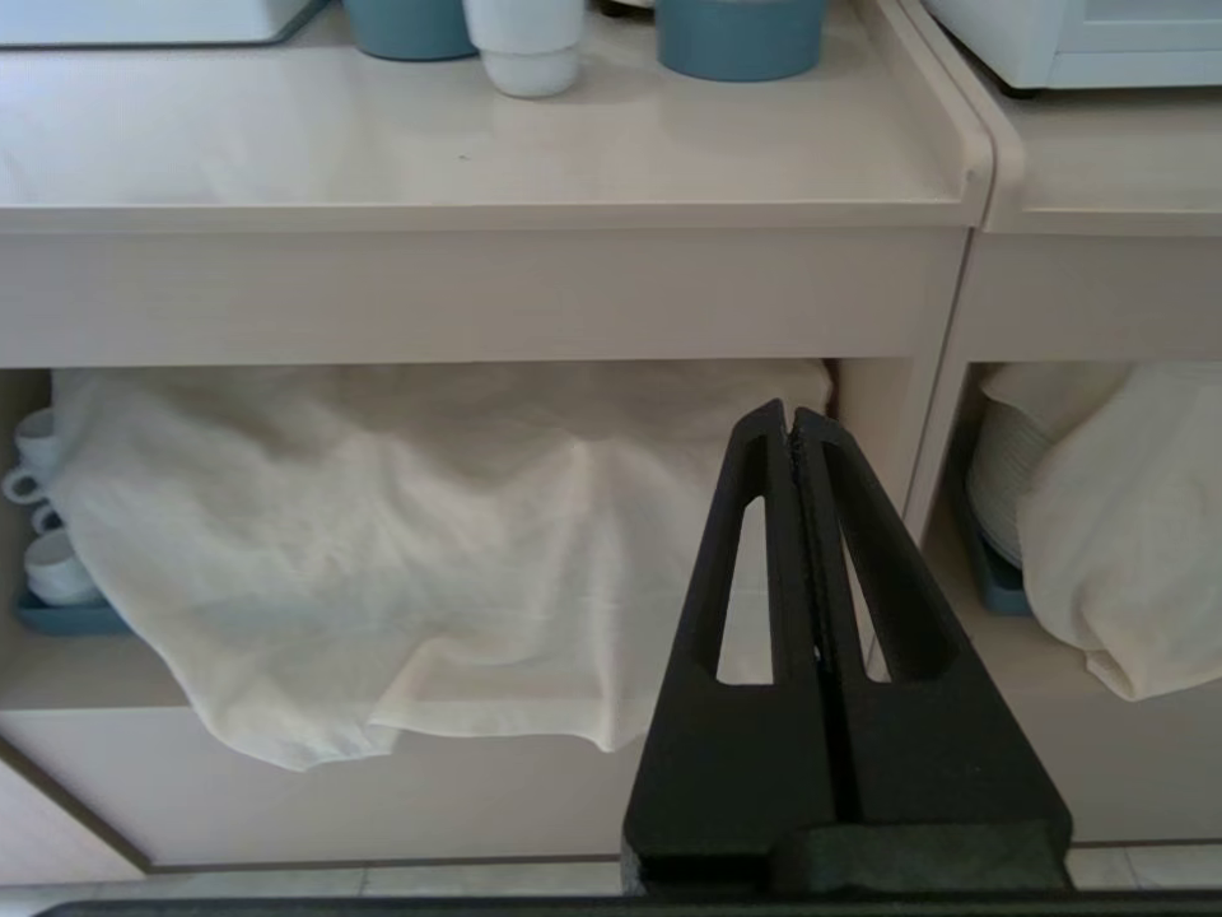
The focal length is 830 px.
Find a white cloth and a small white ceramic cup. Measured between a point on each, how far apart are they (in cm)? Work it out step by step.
White cloth: pixel (386, 543), depth ~ 72.9 cm
Small white ceramic cup: pixel (57, 577), depth ~ 77.2 cm
Offset in the image plane ~ 32.9 cm
Depth offset = 77.2 - 72.9 = 4.3 cm
Distance = sqrt(offset in the image plane**2 + depth offset**2) = sqrt(32.9**2 + 4.3**2) = 33.2 cm
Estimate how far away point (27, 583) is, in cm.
80.0
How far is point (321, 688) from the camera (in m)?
0.762
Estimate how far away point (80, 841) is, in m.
0.901
